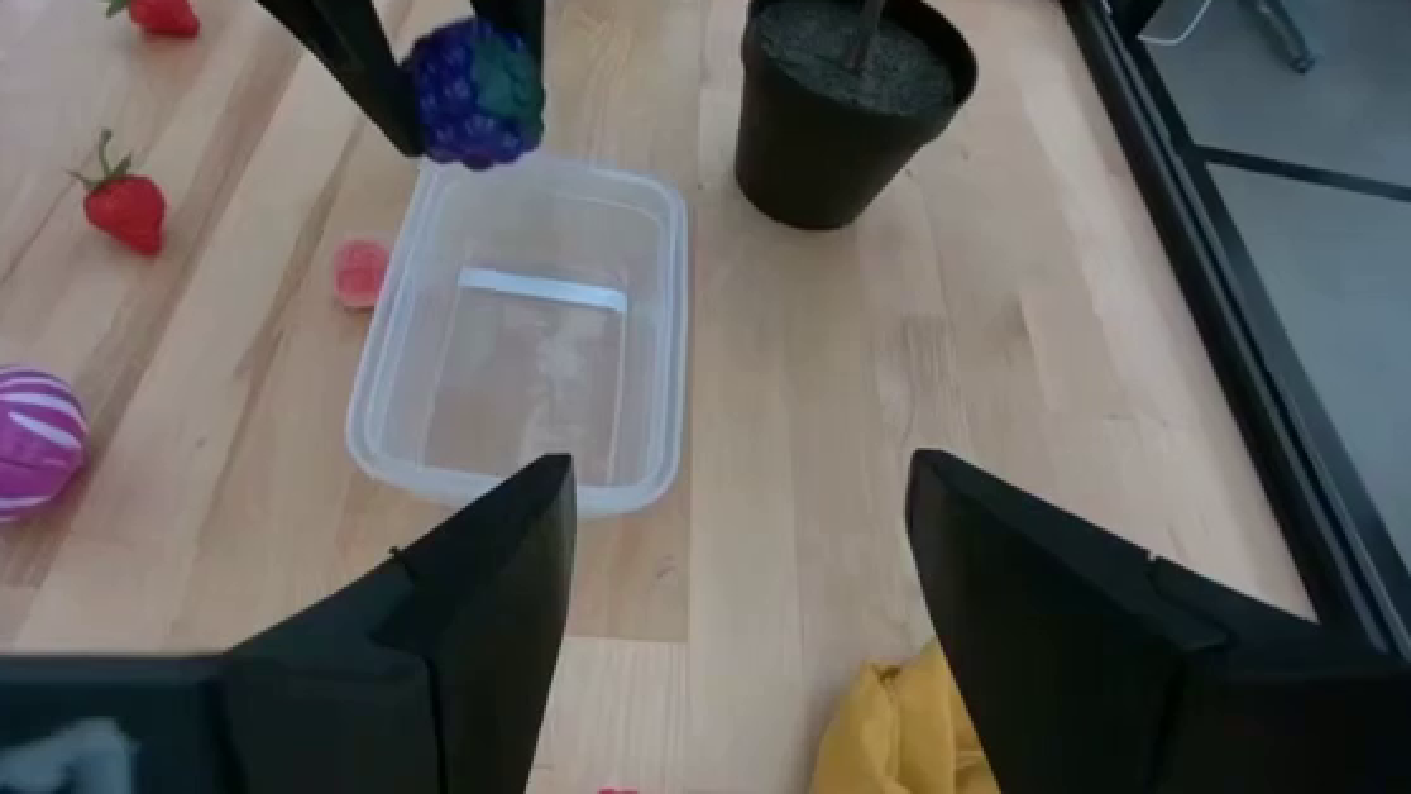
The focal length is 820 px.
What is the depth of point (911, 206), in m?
0.49
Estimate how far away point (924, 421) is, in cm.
40.2
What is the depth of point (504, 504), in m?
0.09
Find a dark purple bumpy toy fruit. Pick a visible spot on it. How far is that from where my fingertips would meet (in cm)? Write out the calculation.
Where the fingertips would meet: pixel (738, 484), depth ≈ 10.9 cm
Dark purple bumpy toy fruit: pixel (474, 67), depth ≈ 26.2 cm
Forward = object depth - fingertip depth = 26.2 - 10.9 = 15.3 cm
Right of the fingertips ≈ -7.0 cm
Down from the fingertips ≈ -10.8 cm
Total distance = sqrt(forward^2 + right^2 + down^2) = sqrt(15.3^2 + (-7.0)^2 + (-10.8)^2) = 20.0 cm
